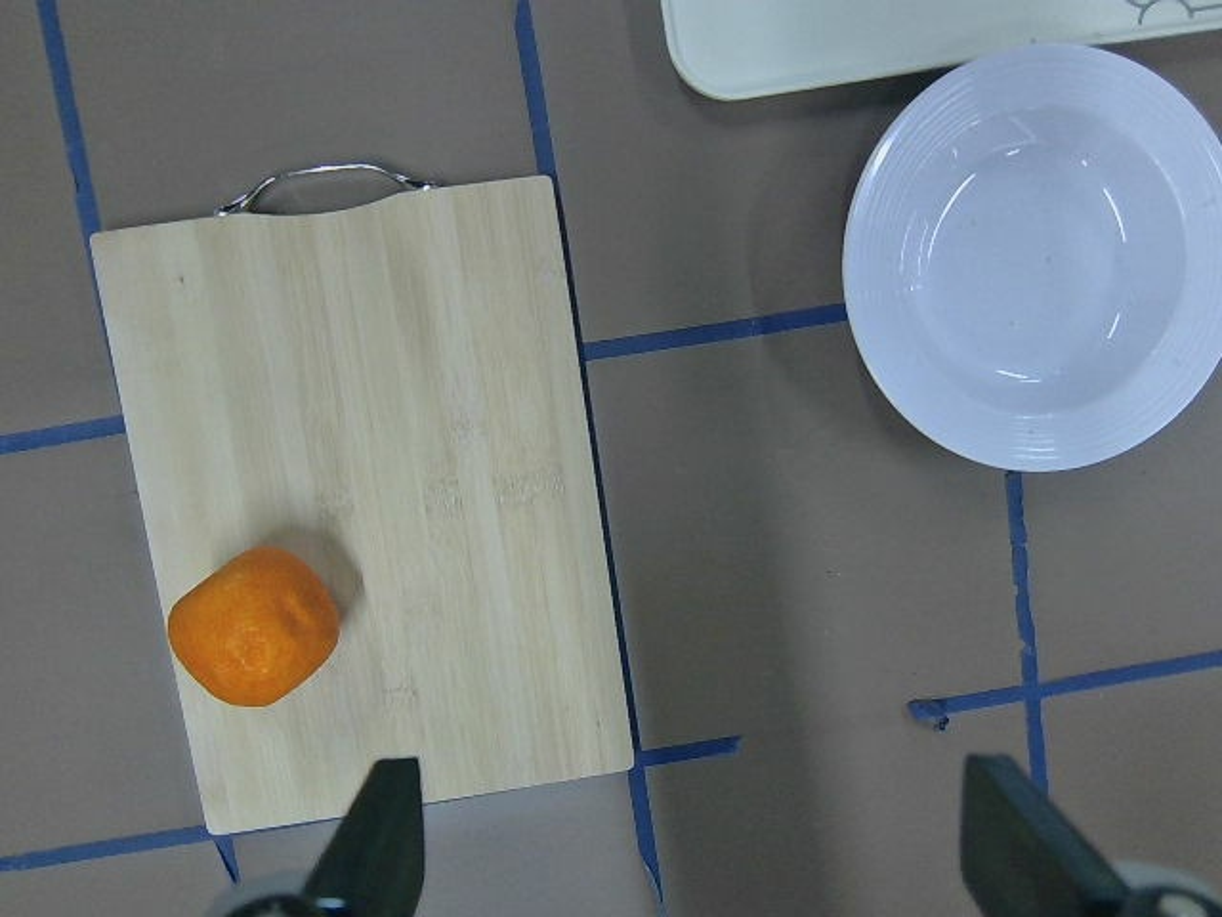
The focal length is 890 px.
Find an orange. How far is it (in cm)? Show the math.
Position in the image: (252, 631)
Opposite edges: (215, 574), (298, 684)
Size in the image = sqrt((298 - 215)^2 + (684 - 574)^2) = 138 px
True size: about 6.6 cm
Depth = focal length * true size / size in the image = 890 * 6.6 / 138 = 42.6 cm
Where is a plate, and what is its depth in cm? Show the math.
Position in the image: (1033, 237)
Opposite edges: (1032, 46), (1032, 469)
Size in the image = 469 - 46 = 423 px
True size: about 21.9 cm
Depth = focal length * true size / size in the image = 890 * 21.9 / 423 = 46.1 cm
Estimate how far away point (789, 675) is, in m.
0.517
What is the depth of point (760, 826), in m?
0.526
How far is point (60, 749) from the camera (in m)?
0.496
